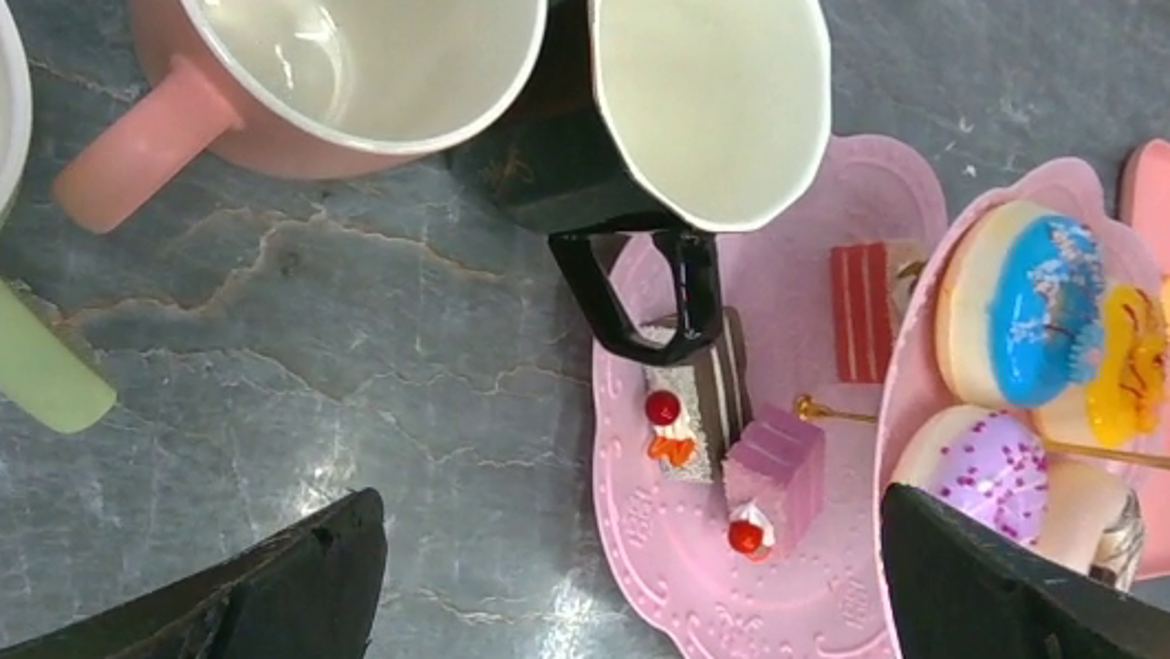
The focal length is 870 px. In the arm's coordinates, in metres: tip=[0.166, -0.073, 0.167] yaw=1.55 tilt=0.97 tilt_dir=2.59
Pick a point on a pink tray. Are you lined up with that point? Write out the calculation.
Pink tray: at (776, 624)
Going straight down, the gripper lands at: (334, 434)
Offset right in the picture ≈ 0.197 m
Offset up in the picture ≈ -0.102 m
Picture right, in the arm's axes = (cos(yaw), sin(yaw)) = (cos(1.55), sin(1.55)) = (0.021, 1.000)
Picture up, in the arm's axes = (-sin(yaw), cos(yaw)) = (-1.000, 0.021)
Move = offset right × picture right + offset up × picture up = 0.197 × (0.021, 1.000) + (-0.102) × (-1.000, 0.021) = (0.106, 0.195) m
Goal = tip + move = (0.166, -0.073) + (0.106, 0.195) = (0.272, 0.122) m
Distance to move = √(0.106² + 0.195²) = 0.222 m
Lined up (within 0.02 m)? 0.222 ≥ 0.02, so no
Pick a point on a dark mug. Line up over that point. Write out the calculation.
Dark mug: at (668, 117)
Going straight down, the gripper lands at: (334, 434)
Offset right in the picture ≈ 0.091 m
Offset up in the picture ≈ 0.101 m
Picture right, in the arm's axes = (cos(yaw), sin(yaw)) = (cos(1.55), sin(1.55)) = (0.021, 1.000)
Picture up, in the arm's axes = (-sin(yaw), cos(yaw)) = (-1.000, 0.021)
Move = offset right × picture right + offset up × picture up = 0.091 × (0.021, 1.000) + 0.101 × (-1.000, 0.021) = (-0.099, 0.093) m
Goal = tip + move = (0.166, -0.073) + (-0.099, 0.093) = (0.067, 0.020) m
Distance to move = √((-0.099)² + 0.093²) = 0.136 m
Lined up before moving (within 0.02 m)? 0.136 ≥ 0.02, so no
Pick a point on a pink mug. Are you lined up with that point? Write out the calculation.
Pink mug: at (342, 23)
Going straight down, the gripper lands at: (334, 434)
Offset right in the picture ≈ 0.001 m
Offset up in the picture ≈ 0.126 m
Picture right, in the arm's axes = (cos(yaw), sin(yaw)) = (cos(1.55), sin(1.55)) = (0.021, 1.000)
Picture up, in the arm's axes = (-sin(yaw), cos(yaw)) = (-1.000, 0.021)
Move = offset right × picture right + offset up × picture up = 0.001 × (0.021, 1.000) + 0.126 × (-1.000, 0.021) = (-0.126, 0.004) m
Goal = tip + move = (0.166, -0.073) + (-0.126, 0.004) = (0.040, -0.069) m
Distance to move = √((-0.126)² + 0.004²) = 0.126 m
Lined up (within 0.02 m)? 0.126 ≥ 0.02, so no
